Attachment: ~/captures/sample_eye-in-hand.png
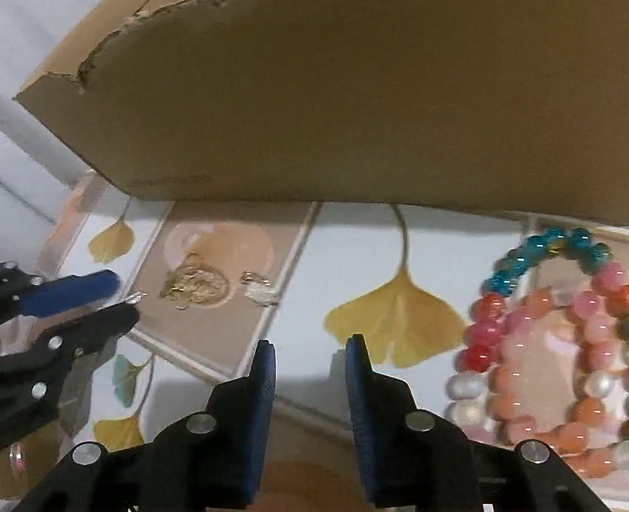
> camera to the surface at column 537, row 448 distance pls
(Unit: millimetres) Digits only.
64
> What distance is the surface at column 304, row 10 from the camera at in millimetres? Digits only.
84
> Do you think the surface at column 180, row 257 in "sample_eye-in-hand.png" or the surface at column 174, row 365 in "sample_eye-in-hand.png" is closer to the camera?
surface at column 174, row 365 in "sample_eye-in-hand.png"
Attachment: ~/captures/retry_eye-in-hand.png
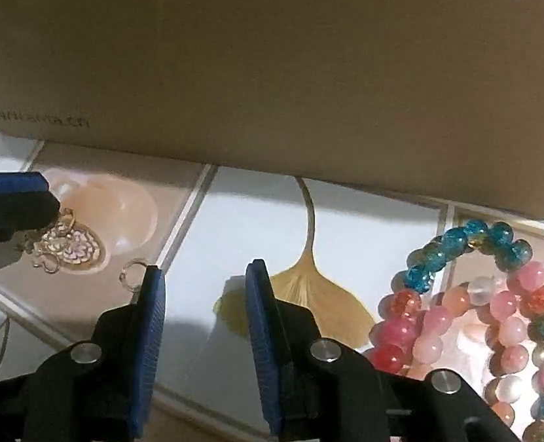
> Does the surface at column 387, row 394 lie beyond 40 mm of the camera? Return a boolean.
True
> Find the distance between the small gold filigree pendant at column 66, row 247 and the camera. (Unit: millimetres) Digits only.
156
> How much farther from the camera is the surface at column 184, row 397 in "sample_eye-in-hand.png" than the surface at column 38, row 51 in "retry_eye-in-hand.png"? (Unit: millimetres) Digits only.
44
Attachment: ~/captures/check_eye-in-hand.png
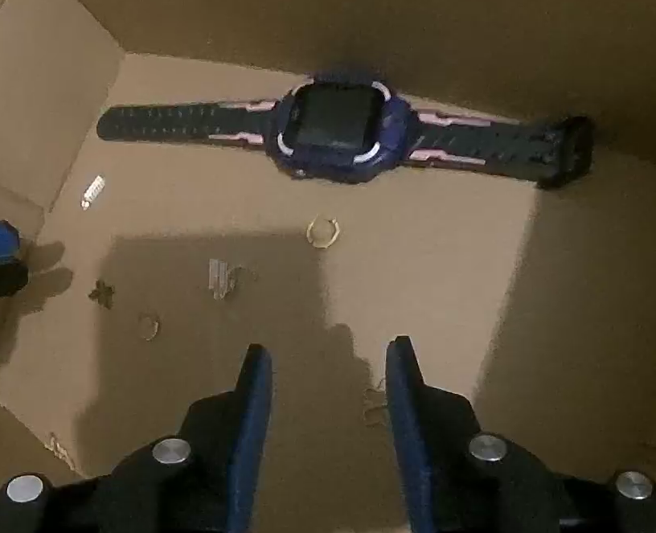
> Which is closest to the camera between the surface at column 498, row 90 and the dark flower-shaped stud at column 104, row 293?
surface at column 498, row 90
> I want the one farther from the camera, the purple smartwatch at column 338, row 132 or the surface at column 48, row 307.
surface at column 48, row 307
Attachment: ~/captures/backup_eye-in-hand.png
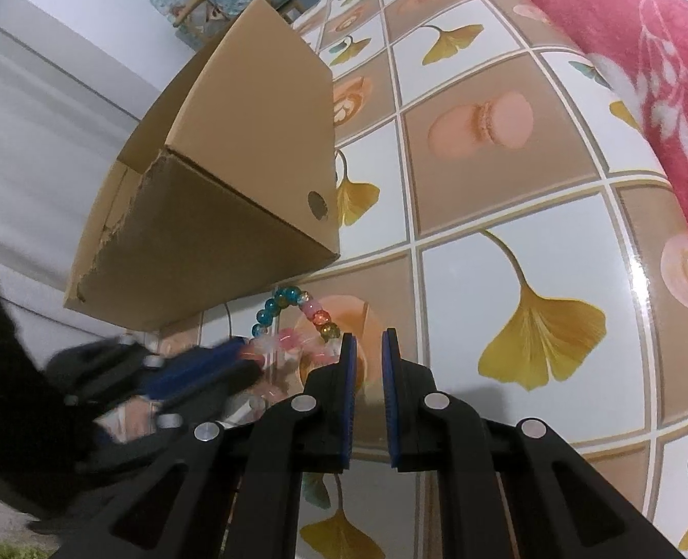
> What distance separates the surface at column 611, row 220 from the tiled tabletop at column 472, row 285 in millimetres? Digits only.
64
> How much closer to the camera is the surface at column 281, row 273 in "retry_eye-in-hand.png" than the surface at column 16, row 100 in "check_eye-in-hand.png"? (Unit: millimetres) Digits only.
49
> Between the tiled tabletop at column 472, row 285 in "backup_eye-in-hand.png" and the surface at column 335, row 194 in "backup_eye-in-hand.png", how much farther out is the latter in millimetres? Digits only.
72
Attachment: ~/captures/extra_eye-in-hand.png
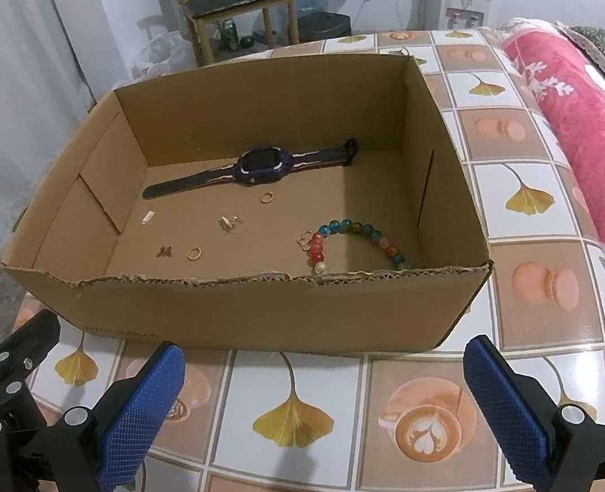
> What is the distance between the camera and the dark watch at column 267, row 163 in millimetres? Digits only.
326
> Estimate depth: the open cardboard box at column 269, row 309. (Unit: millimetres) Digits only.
171
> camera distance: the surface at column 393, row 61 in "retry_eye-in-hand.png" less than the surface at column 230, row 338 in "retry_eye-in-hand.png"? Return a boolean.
True
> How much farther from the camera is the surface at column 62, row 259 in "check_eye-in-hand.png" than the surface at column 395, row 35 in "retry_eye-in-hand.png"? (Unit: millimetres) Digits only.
140
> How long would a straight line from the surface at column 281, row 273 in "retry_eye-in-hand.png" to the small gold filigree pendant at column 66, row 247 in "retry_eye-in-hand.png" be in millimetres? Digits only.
92
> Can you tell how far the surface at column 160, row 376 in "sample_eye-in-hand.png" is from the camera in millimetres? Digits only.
168
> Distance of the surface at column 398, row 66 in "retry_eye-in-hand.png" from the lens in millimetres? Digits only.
91
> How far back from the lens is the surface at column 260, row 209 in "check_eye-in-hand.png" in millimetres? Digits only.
196
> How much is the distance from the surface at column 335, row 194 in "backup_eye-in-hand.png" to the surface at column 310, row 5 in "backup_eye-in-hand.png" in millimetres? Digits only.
1589
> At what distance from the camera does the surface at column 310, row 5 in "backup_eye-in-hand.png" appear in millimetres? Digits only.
1113
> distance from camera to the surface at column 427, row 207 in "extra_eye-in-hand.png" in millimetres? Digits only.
240
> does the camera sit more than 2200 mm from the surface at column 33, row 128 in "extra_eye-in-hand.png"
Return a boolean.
False
